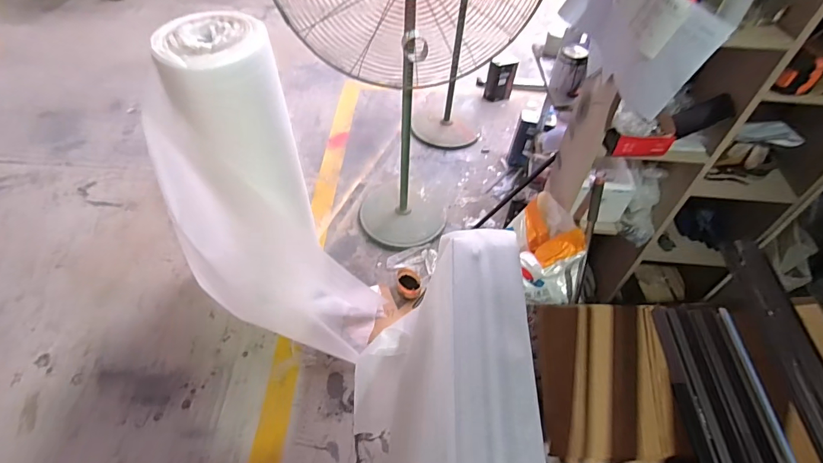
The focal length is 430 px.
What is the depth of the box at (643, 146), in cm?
105.3
